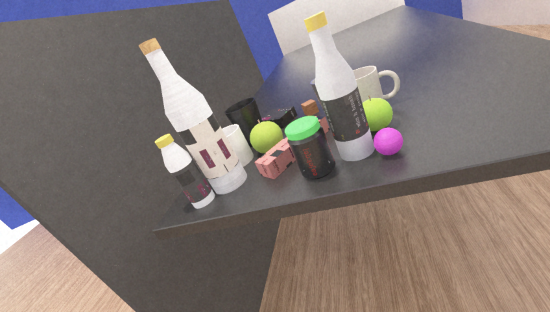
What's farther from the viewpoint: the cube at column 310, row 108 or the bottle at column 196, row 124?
The cube
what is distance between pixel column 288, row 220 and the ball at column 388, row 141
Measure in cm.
135.0 centimeters
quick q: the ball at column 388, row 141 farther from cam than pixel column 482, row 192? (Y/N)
N
